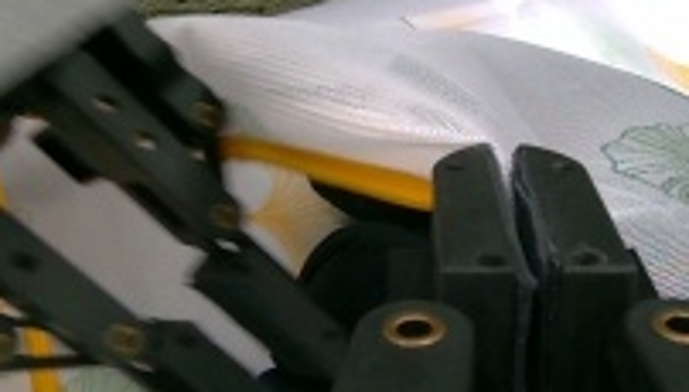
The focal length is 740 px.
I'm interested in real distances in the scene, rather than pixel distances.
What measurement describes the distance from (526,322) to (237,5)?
0.863 ft

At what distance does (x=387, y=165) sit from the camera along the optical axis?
0.471ft

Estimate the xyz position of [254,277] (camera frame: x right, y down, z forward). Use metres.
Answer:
(-0.016, 0.015, 0.141)

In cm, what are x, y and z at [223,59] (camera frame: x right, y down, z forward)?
(-2.5, -2.9, 15.9)

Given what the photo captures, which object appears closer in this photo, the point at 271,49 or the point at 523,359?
the point at 523,359

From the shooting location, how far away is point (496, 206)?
0.297ft

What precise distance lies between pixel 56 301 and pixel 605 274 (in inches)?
3.76

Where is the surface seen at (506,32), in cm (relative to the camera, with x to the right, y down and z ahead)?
(7.8, -7.9, 34.6)

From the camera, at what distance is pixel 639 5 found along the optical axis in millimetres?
376

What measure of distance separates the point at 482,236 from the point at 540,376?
17 mm

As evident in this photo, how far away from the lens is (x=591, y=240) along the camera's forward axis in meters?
0.081

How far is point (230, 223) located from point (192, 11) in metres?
0.193

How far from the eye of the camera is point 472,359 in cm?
6.7

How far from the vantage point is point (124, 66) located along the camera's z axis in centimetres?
14.2

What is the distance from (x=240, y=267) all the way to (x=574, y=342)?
0.077 m

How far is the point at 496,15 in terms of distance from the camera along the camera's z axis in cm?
35.4

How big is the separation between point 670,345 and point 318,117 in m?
0.098

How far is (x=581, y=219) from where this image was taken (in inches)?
3.35

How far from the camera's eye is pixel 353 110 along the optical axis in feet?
0.491

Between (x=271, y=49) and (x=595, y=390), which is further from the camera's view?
(x=271, y=49)
